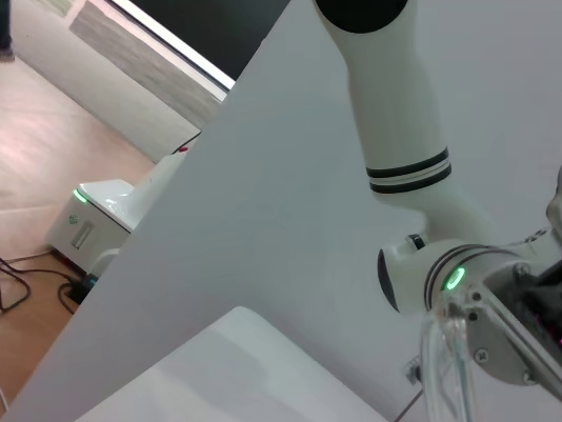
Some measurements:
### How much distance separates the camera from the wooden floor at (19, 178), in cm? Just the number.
253.0

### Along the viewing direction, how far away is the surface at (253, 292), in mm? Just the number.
739

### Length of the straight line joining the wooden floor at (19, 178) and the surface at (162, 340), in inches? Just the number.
77.7

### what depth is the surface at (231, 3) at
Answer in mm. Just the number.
4974

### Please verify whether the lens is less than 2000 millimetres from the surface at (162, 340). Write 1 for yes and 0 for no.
1

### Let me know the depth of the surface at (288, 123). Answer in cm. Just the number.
71.5

